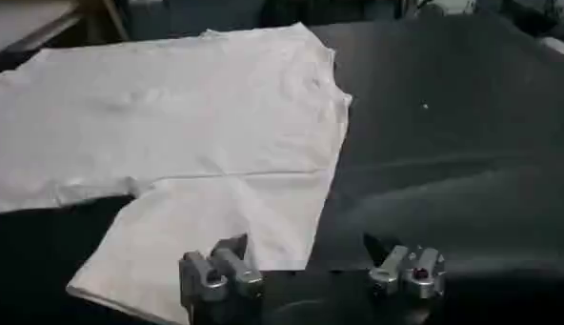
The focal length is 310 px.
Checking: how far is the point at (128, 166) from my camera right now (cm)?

Depth: 35.4cm.

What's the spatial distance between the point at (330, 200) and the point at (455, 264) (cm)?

About 11.8cm.

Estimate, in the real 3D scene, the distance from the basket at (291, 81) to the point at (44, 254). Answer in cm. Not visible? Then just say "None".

None

